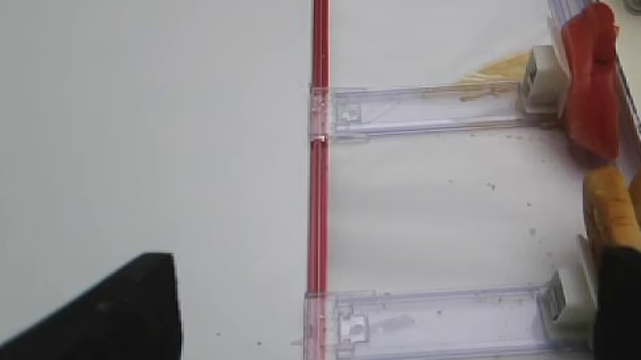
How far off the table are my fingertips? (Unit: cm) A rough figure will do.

21

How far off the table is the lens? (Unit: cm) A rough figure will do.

33

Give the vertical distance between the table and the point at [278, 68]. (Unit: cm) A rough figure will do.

0

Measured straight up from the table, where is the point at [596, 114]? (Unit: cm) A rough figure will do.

5

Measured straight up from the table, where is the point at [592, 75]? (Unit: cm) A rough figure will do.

6

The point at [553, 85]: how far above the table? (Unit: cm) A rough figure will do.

4

